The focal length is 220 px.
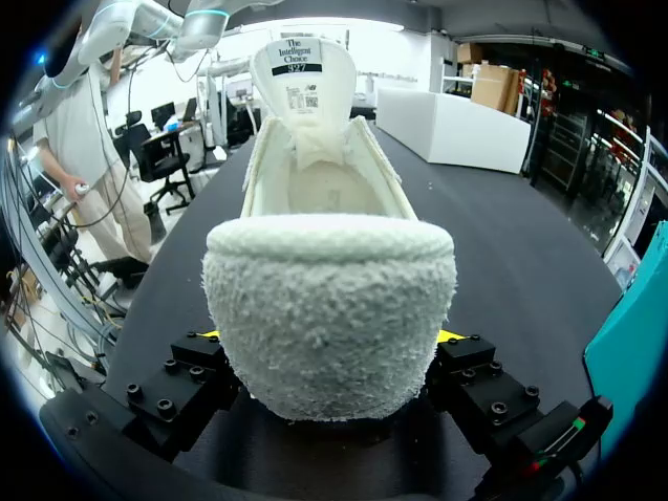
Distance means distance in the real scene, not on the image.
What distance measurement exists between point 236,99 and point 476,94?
4.191 meters

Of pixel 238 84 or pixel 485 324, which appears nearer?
pixel 485 324

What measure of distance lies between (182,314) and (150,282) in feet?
0.219

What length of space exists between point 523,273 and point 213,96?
2.275m

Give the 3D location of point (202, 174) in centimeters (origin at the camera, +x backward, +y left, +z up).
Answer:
(-156.3, 110.9, 63.6)

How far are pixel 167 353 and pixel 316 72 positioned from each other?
0.701 ft

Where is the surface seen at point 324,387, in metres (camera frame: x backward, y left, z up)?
(-0.052, 0.003, -0.037)

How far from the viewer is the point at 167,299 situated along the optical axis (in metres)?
0.149

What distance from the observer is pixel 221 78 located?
1297 mm

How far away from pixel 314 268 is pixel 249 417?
0.109 m

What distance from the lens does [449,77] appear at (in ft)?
10.234

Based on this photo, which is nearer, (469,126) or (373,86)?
(469,126)

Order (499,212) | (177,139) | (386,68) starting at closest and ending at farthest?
(499,212), (177,139), (386,68)

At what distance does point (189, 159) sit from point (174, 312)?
2291 millimetres

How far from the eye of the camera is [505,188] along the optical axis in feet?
1.081

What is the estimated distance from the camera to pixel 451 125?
0.327 meters

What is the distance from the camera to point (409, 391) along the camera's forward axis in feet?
0.205

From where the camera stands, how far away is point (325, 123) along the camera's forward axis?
0.381ft

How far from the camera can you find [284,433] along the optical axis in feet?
0.280

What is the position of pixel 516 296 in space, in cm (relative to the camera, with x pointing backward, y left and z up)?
(-14.8, -16.5, -4.2)

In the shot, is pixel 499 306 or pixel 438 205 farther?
pixel 438 205

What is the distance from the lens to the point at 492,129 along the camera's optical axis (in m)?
0.327

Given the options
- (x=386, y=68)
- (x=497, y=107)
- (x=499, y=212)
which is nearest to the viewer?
(x=499, y=212)
